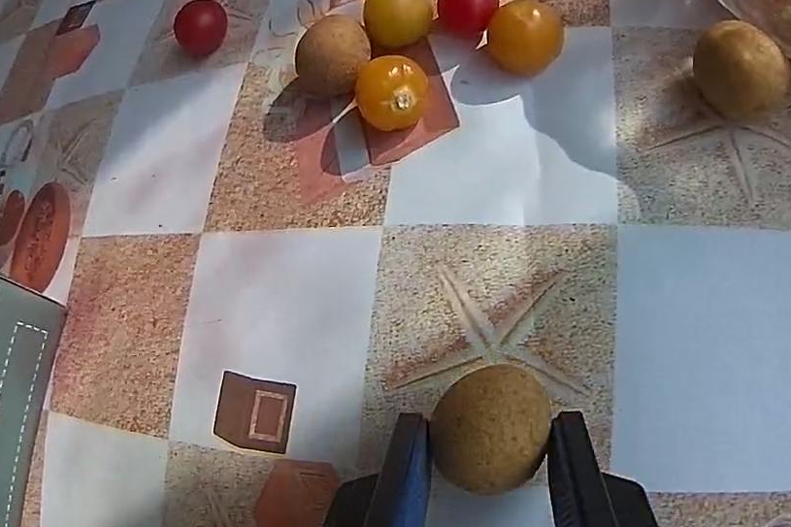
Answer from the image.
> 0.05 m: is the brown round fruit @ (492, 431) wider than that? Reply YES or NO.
NO.
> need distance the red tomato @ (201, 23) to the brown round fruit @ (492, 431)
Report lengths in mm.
Approx. 181 mm.
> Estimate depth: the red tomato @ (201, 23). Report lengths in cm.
Approx. 18.8 cm.
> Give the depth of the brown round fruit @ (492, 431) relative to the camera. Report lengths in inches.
Approx. 4.3 in.
